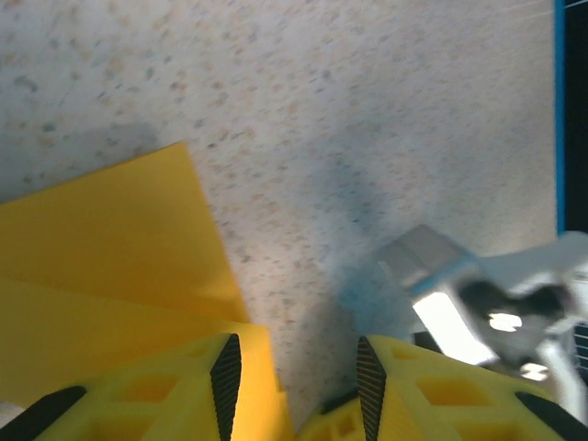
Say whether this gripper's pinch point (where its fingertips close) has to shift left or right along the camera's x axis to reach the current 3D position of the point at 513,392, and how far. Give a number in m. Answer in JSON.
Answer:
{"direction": "right", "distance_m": 0.037}

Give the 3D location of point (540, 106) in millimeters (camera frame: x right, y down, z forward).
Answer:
(265, -122, 379)

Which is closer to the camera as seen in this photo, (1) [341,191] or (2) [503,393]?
(2) [503,393]

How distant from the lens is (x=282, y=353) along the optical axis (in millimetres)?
148

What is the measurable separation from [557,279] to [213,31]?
0.424 feet

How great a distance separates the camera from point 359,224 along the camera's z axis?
17.8 cm

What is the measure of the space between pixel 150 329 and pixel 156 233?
0.095 feet

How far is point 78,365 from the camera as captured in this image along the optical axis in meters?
0.093

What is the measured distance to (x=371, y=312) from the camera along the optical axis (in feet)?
0.622

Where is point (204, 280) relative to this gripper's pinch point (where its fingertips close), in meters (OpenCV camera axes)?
(-0.032, -0.014, 0.029)

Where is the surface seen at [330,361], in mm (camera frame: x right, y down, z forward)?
(17, 67, 169)

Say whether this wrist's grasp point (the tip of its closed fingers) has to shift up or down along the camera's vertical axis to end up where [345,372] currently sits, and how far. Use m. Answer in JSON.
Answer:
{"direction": "down", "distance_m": 0.042}

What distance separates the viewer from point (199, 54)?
0.382 ft

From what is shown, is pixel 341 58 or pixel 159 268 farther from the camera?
pixel 341 58

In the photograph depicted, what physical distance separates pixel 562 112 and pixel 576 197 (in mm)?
117

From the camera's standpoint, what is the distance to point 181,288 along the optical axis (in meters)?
0.116

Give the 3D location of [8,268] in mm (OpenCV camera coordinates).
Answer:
(-69, 12, 85)

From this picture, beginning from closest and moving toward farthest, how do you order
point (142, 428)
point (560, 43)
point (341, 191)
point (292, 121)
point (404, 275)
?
point (142, 428) → point (404, 275) → point (292, 121) → point (341, 191) → point (560, 43)

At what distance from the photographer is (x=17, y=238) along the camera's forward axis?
0.282ft

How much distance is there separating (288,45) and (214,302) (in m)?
0.103

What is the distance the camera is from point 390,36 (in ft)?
0.616

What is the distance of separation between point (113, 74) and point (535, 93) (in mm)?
410

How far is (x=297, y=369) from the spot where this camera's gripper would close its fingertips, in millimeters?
69

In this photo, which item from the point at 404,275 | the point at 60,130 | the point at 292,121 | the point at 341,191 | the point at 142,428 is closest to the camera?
the point at 142,428

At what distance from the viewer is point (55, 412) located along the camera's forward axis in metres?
0.056

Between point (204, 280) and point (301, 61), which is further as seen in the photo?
point (301, 61)

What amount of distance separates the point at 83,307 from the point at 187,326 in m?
0.033
